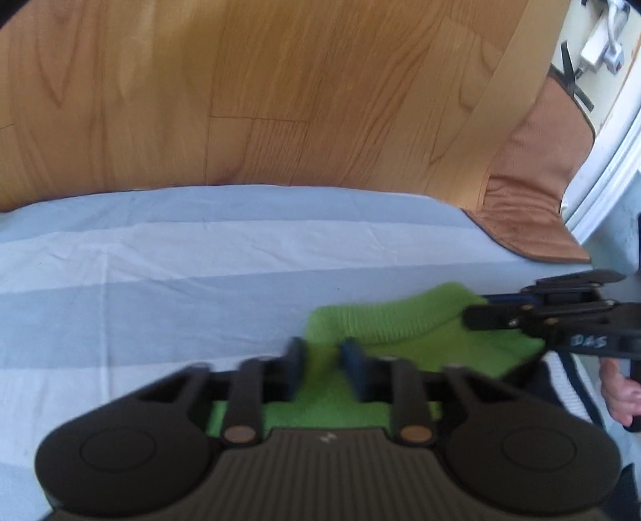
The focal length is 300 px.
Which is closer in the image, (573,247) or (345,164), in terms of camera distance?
(345,164)

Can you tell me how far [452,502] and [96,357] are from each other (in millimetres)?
175

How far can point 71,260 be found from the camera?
156 mm

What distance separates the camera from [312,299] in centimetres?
19.8

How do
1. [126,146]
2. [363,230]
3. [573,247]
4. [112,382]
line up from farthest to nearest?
1. [573,247]
2. [363,230]
3. [126,146]
4. [112,382]

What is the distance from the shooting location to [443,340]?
0.586 feet

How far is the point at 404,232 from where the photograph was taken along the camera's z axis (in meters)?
0.282

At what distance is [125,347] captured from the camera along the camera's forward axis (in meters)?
0.137

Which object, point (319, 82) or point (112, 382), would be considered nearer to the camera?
point (112, 382)

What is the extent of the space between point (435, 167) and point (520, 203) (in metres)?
0.218

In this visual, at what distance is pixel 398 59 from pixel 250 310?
240mm

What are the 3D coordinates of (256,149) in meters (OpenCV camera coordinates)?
(-0.062, -0.111, 0.243)

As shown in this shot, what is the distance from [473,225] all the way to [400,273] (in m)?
0.176

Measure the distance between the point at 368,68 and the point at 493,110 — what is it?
16.9 cm

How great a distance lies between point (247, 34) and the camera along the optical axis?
157 mm

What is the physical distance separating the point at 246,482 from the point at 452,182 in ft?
1.285

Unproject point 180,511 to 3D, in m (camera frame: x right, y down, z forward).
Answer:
(-0.025, 0.040, 0.034)

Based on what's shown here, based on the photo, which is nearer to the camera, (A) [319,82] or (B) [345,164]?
(A) [319,82]

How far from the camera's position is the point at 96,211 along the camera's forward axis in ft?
0.631

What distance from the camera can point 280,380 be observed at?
9.2 centimetres

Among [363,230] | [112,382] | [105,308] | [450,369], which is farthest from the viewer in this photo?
[363,230]

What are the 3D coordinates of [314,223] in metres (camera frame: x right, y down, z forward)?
(-0.011, -0.044, 0.252)

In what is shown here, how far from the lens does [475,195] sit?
1.214 ft
